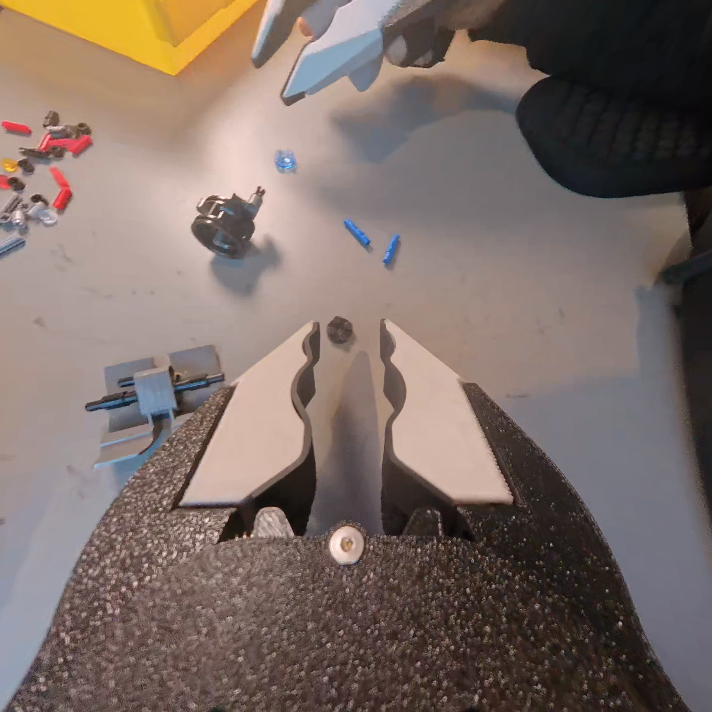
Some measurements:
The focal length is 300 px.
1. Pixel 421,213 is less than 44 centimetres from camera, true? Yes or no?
Yes.
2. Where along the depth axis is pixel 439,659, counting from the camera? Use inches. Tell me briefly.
From the viewpoint of this photo, pixel 439,659 is 1.6 inches away.
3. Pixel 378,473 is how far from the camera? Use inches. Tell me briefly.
Pixel 378,473 has a depth from the camera of 6.2 inches.
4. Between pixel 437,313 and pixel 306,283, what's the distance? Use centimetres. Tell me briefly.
A straight line from pixel 437,313 to pixel 306,283 would be 8.6 centimetres long.
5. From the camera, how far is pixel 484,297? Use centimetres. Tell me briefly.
The camera is separated from pixel 484,297 by 20.1 centimetres.
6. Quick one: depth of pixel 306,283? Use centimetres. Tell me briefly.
Seen from the camera, pixel 306,283 lies at a depth of 19.1 centimetres.
